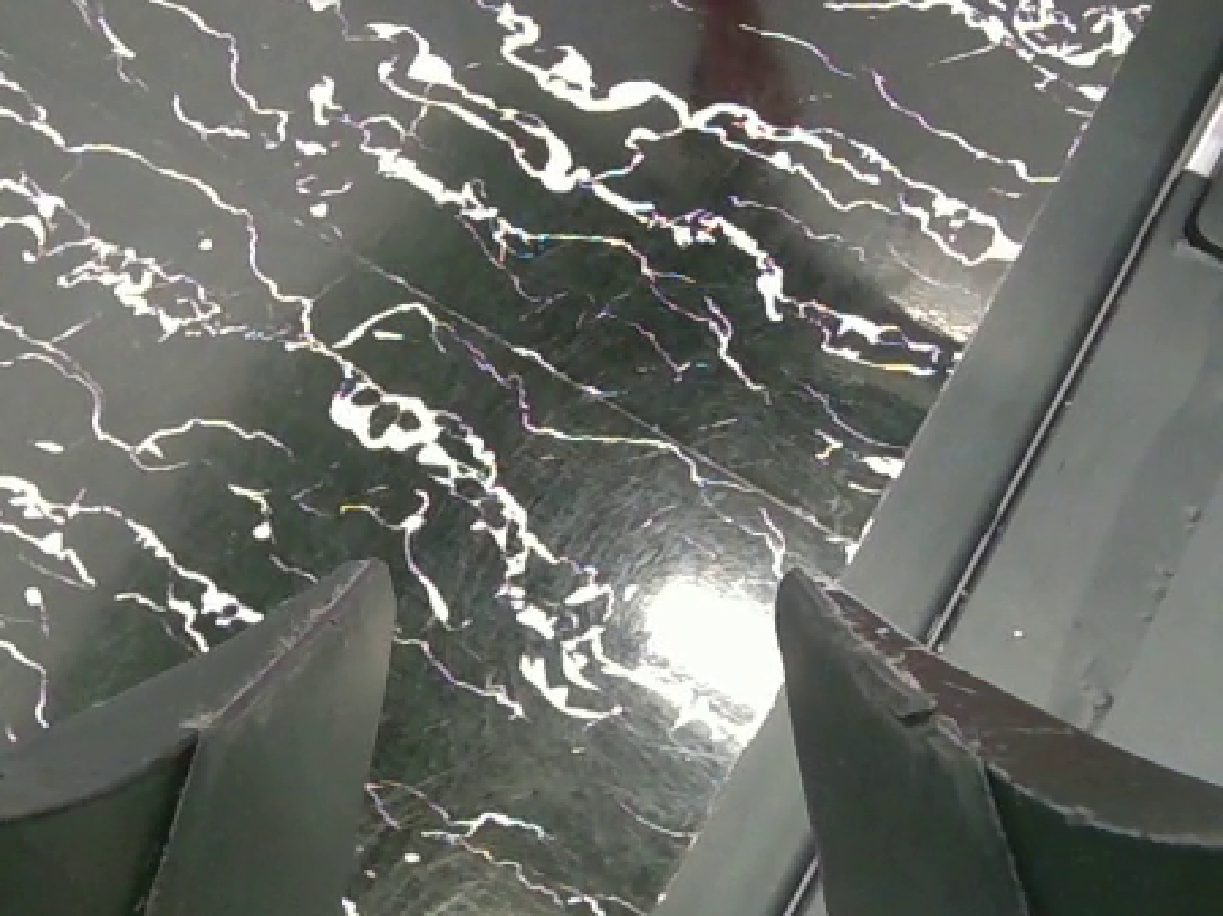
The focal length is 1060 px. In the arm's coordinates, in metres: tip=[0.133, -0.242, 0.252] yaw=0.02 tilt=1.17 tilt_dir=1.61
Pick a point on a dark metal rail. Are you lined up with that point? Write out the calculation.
Dark metal rail: pixel (1028, 338)
Going straight down, the gripper lands at: (608, 709)
Offset right in the image ≈ 0.165 m
Offset up in the image ≈ 0.144 m
Image right, in the arm's axes = (cos(yaw), sin(yaw)) = (cos(0.02), sin(0.02)) = (1.000, 0.020)
Image up, in the arm's axes = (-sin(yaw), cos(yaw)) = (-0.020, 1.000)
Move = offset right × image right + offset up × image up = 0.165 × (1.000, 0.020) + 0.144 × (-0.020, 1.000) = (0.162, 0.147) m
Target = tip + move = (0.133, -0.242) + (0.162, 0.147) = (0.295, -0.095) m
Distance to move = √(0.162² + 0.147²) = 0.219 m
Lined up (within 0.02 m)? 0.219 ≥ 0.02, so no
